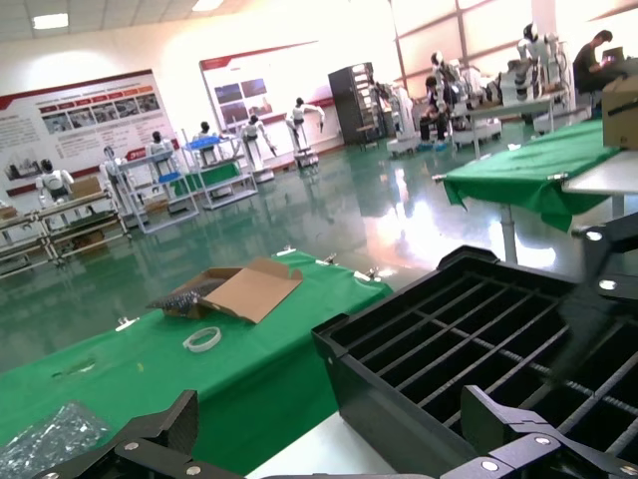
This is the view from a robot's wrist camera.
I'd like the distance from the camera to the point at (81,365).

40.9 inches

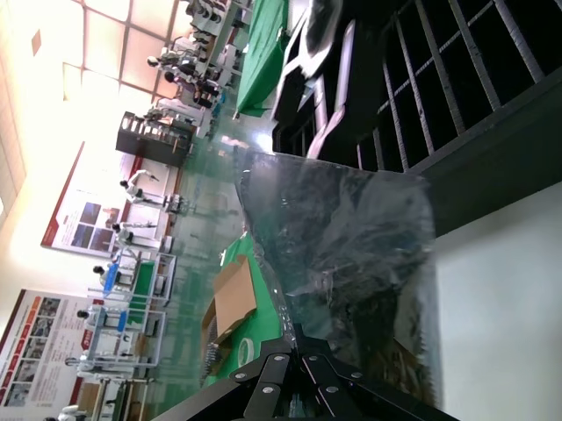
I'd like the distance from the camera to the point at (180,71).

220.0 inches

